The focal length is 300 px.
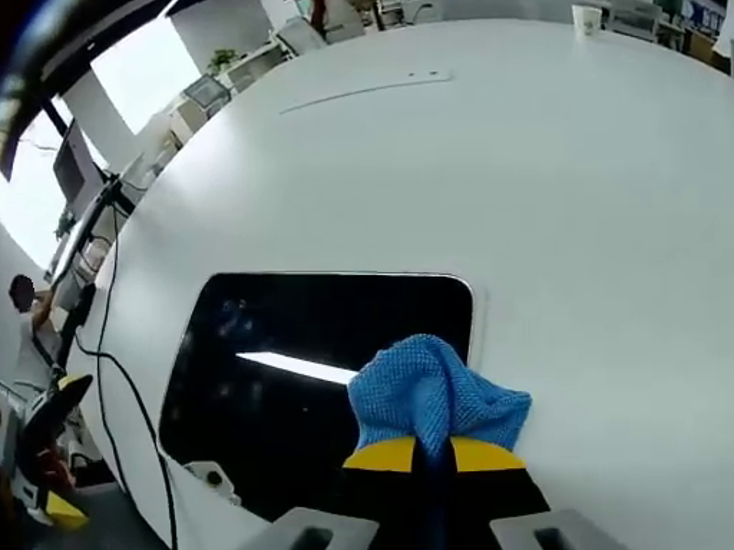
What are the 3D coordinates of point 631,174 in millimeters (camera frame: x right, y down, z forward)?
(208, -92, 165)

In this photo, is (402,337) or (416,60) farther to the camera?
(416,60)

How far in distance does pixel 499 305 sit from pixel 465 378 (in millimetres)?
60

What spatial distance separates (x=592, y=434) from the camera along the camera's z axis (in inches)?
3.73

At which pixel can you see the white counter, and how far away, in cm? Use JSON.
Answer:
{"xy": [587, 214], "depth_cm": 15.9}

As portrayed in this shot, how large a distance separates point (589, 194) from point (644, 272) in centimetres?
7.2

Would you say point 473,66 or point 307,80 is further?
point 307,80

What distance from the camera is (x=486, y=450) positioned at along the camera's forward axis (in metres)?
0.083

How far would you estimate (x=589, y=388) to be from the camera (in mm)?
107

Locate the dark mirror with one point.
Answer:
(307, 371)

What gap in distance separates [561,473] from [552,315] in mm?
81

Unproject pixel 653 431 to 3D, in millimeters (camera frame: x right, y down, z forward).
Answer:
(136, 75, 80)

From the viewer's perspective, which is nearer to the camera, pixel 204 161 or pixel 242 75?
pixel 204 161

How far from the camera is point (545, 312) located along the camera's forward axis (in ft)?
0.447

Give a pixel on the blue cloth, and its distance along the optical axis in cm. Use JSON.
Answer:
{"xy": [433, 393], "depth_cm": 10.2}

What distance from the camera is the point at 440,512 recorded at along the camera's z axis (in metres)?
0.077

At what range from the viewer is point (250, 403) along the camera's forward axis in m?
0.165

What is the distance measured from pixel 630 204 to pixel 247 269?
0.984 feet

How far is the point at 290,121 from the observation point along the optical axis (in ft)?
1.358

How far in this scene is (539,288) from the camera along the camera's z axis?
144 mm
